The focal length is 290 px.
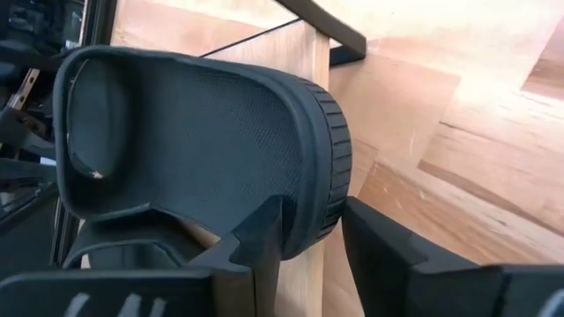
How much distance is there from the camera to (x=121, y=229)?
0.600ft

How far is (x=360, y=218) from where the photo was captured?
8.5 cm

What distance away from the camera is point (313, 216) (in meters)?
0.101

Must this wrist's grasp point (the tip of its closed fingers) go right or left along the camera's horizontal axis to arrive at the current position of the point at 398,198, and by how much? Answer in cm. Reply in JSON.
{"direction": "right", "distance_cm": 4.7}

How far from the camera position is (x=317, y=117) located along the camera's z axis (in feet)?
0.336

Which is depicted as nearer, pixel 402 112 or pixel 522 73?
pixel 522 73

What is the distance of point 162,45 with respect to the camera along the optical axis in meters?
0.325

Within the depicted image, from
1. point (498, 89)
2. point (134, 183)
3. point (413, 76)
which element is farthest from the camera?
point (134, 183)

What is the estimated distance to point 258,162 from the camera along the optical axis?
0.424 ft

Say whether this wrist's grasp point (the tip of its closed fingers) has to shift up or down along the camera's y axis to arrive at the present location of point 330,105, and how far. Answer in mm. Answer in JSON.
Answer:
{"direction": "up", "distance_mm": 40}

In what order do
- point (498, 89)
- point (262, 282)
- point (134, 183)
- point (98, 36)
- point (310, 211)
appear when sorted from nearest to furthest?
point (262, 282) → point (310, 211) → point (498, 89) → point (134, 183) → point (98, 36)

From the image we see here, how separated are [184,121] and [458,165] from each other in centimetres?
14.1

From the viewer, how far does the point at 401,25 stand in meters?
0.149

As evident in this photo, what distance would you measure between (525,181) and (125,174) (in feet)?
0.705

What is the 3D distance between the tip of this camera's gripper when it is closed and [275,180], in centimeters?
2.3

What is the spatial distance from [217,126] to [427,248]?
0.110 m

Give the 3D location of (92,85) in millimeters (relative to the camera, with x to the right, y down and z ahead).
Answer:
(-116, -44, 169)

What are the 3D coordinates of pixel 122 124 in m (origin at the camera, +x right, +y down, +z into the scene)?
(-0.103, -0.022, 0.178)

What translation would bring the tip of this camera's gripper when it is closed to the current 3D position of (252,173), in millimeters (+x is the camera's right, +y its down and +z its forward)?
(-27, -12, 24)

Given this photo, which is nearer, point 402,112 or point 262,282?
point 262,282

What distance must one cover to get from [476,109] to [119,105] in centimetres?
19.4

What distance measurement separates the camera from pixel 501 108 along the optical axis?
12.0cm

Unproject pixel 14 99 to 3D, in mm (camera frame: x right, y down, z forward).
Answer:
(-242, -53, 251)

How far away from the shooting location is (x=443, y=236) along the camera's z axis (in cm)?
13.4

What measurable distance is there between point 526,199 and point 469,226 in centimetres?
2.4

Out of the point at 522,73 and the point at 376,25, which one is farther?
the point at 376,25
